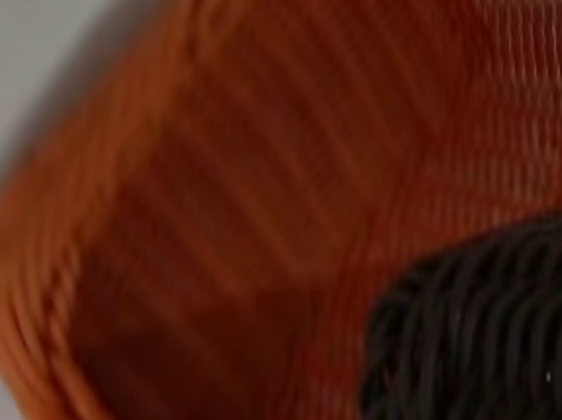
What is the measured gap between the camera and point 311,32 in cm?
44.4

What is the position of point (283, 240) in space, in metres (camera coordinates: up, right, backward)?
(-0.011, 0.001, -0.444)

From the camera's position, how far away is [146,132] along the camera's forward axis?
11.47 inches

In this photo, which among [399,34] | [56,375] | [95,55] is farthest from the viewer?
[399,34]

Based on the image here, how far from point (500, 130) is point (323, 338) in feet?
0.396

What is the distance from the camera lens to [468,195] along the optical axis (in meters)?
0.488

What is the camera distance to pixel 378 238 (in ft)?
1.575

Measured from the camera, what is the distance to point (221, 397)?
1.405 ft

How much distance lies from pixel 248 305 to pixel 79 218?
0.535 feet

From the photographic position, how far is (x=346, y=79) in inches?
18.15

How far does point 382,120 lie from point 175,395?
0.141 metres

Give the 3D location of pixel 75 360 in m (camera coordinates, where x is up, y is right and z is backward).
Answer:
(-0.033, -0.045, -0.278)

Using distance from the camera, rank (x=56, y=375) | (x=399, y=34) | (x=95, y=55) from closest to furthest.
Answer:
(x=56, y=375) < (x=95, y=55) < (x=399, y=34)

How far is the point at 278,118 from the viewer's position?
43.6cm

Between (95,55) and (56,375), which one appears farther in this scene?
(95,55)

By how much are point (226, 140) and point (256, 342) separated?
0.076 meters

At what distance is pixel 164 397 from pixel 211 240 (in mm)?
54

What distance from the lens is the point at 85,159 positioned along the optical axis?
11.04 inches

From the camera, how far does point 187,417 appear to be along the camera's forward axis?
418mm

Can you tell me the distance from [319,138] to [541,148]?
0.099 meters

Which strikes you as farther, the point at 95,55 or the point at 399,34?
the point at 399,34

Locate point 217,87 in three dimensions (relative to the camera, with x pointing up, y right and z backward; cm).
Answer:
(4.2, -2.2, -41.2)
